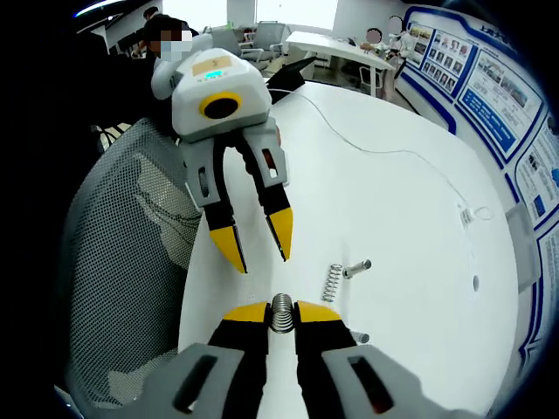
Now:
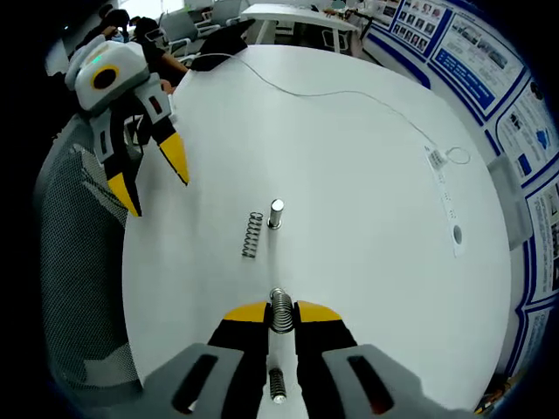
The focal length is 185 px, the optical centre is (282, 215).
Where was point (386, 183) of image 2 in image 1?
[429, 241]
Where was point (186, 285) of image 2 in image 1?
hidden
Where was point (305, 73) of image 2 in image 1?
[363, 125]
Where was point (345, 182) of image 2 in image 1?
[401, 240]
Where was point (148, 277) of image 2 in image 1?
[220, 312]
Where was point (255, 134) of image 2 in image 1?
[331, 187]
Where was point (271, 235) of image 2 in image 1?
[345, 283]
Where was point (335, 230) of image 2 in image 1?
[392, 281]
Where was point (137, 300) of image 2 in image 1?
[201, 332]
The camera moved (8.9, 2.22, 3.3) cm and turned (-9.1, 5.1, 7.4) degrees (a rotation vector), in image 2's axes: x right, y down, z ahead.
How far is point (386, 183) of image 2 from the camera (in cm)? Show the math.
Same point in image 1: (429, 241)
Lens distortion: too large to triangulate
Estimated depth ≈ 26.5 cm
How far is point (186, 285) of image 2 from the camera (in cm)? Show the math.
Same point in image 1: hidden, so can't triangulate
Estimated depth ≈ 18.6 cm
